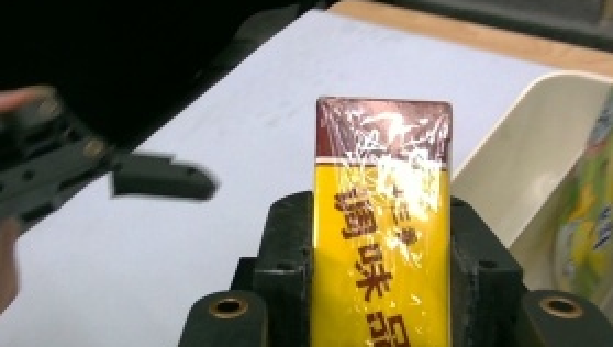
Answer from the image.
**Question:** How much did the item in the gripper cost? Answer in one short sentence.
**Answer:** I can't tell its price from the photo.

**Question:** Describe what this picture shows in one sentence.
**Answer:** A black gripper holds a shiny, plastic-wrapped yellow and dark red box with Chinese characters over a pale table, with a cream-coloured bin on the right and another dark gripper-like tool on the left.

**Question:** How far off is the tray at (506, 157) from the spot at pixel (561, 275)? In inches, please.
**Answer:** They're about 3.1 inches apart.

**Question:** Depth reading at the spot at pixel (56, 168)? In inches, please.
**Answer:** Its depth is about 6.9 inches.

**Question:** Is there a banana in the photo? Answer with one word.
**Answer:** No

